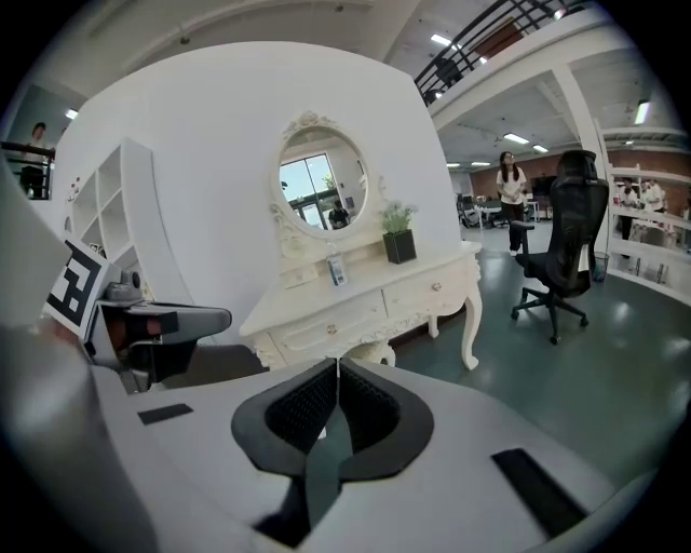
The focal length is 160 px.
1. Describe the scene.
A gripper camera looks towards an ornate, cream-coloured dressing table with an oval mirror, set against a white wall. To the left are white shelves, and to the right is an open office area with a swivel chair and several people. The floor is dark green and shiny.
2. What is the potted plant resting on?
The potted plant is on the dressing table.
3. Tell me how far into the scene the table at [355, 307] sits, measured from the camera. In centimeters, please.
Roughly 53.3cm
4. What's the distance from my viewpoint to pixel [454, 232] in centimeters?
Roughly 106.7cm
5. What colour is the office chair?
Black
